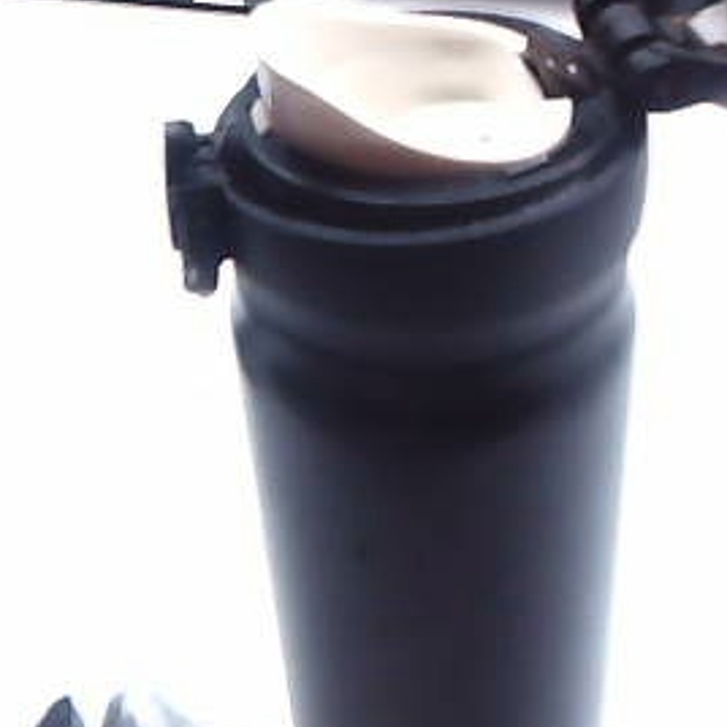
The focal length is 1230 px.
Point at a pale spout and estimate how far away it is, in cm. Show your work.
Pixel: (410, 93)
Opposite edges: (257, 67), (567, 121)
Apparent size = √((567 - 257)² + (121 - 67)²) = 315 px
Physical size ≈ 4.2 cm
Depth = focal length · physical size / apparent size = 1230 · 4.2 / 315 = 16.4 cm
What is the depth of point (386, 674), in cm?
20.4
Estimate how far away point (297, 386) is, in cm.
17.5
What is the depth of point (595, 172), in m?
0.158
